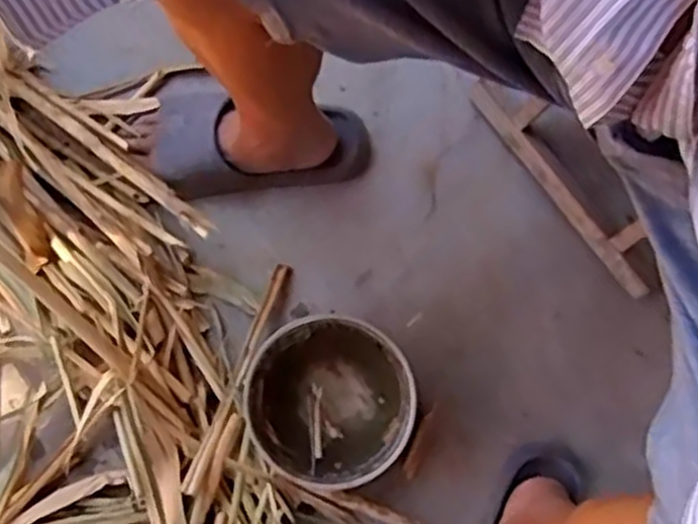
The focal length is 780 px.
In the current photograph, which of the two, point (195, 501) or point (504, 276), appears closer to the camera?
point (195, 501)

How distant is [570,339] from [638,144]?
359 mm

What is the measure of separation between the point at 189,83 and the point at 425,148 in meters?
0.275

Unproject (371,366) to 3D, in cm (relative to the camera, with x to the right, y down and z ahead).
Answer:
(2.3, 10.7, 79.8)

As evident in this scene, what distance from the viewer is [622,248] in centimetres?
83.2

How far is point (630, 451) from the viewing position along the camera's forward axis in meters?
0.793

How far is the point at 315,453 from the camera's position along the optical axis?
772 mm

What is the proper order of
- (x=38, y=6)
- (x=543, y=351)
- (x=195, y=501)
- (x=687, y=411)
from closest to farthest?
(x=38, y=6) < (x=687, y=411) < (x=195, y=501) < (x=543, y=351)

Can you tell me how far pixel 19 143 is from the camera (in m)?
0.777

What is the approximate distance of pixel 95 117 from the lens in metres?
0.870

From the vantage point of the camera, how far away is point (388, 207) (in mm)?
866

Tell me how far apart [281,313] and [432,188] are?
220mm

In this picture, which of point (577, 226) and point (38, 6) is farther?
point (577, 226)

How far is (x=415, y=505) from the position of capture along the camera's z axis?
0.797 m

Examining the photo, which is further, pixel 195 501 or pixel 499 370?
pixel 499 370

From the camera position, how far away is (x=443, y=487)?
80.2 centimetres

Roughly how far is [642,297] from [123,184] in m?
0.565

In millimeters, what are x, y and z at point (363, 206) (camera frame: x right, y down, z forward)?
(16, -61, 866)

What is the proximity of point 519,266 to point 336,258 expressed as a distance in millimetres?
195

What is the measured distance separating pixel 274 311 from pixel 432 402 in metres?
0.190

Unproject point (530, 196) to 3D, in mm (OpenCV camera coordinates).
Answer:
(197, -71, 854)

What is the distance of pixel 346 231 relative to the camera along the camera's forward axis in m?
0.858

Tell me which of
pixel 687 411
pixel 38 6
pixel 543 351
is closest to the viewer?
pixel 38 6
